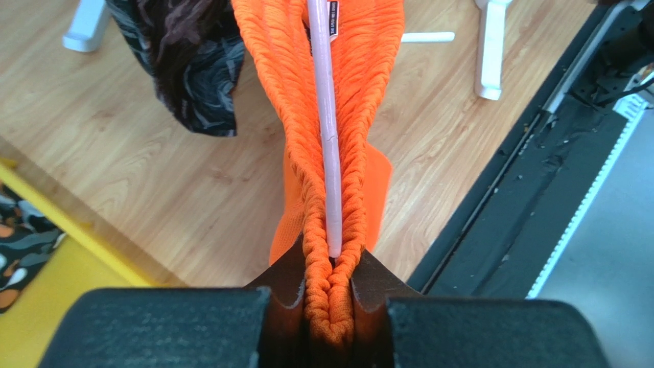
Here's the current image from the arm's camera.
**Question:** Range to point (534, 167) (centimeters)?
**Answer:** 49.2

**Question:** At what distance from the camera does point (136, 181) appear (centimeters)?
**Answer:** 43.7

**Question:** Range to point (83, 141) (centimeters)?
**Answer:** 43.8

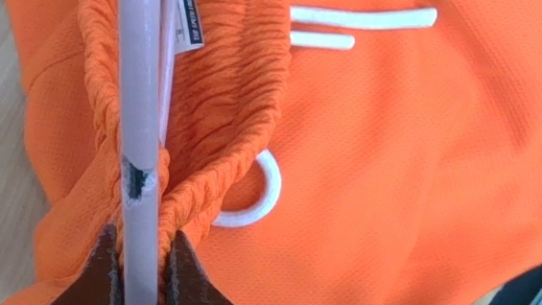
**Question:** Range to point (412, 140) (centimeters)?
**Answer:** 24.9

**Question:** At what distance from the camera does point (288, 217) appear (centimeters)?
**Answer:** 23.6

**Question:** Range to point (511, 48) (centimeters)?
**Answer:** 24.9

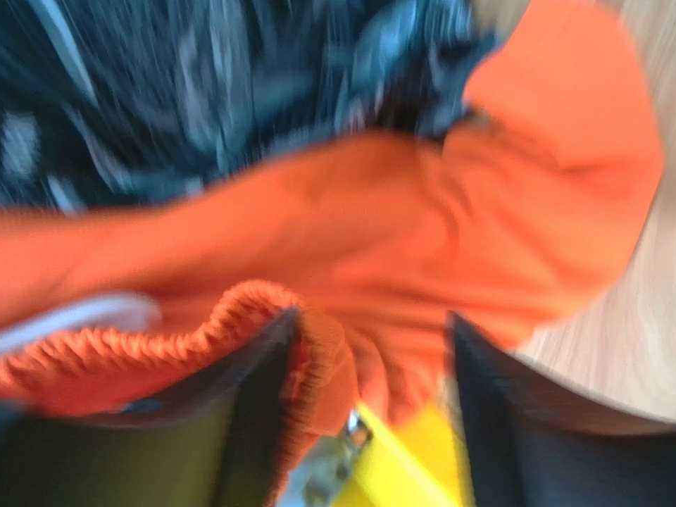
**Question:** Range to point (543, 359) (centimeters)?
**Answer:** 29.3

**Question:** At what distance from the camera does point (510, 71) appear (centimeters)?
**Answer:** 23.6

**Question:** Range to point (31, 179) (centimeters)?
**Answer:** 19.6

